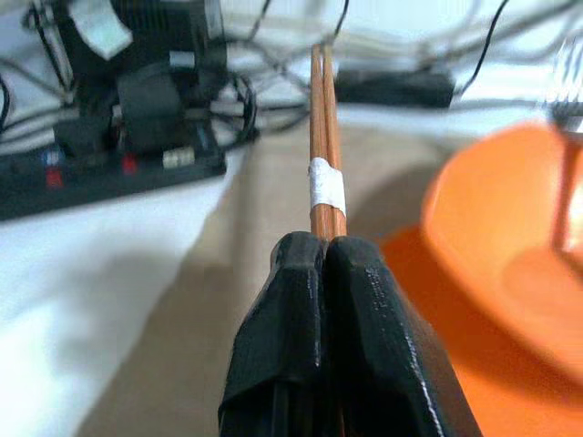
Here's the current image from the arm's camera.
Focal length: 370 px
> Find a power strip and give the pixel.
(110, 167)
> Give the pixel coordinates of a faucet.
no faucet in view
